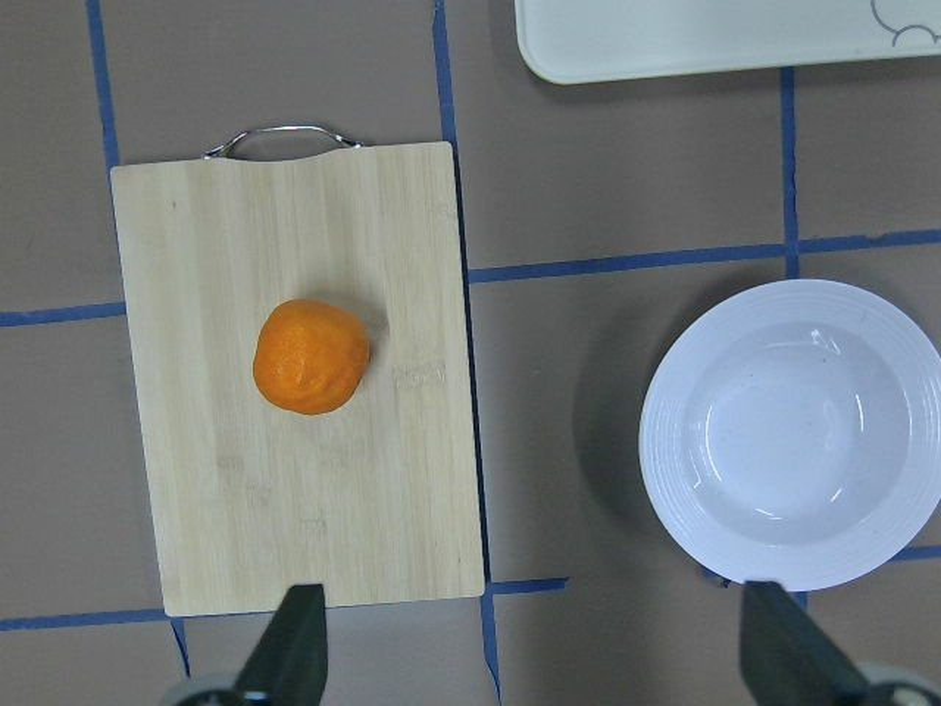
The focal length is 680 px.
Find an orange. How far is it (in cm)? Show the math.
Location: (312, 356)
Edges: (292, 411), (328, 305)
Apparent span = √((328 − 292)² + (411 − 305)²) = 112 px
Real span ≈ 7.1 cm
Depth = focal length × real span / apparent span = 680 × 7.1 / 112 = 43.1 cm
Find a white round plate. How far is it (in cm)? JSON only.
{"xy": [791, 415], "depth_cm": 50.4}
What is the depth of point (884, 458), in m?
0.493
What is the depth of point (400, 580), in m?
0.504
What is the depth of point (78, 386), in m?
0.503
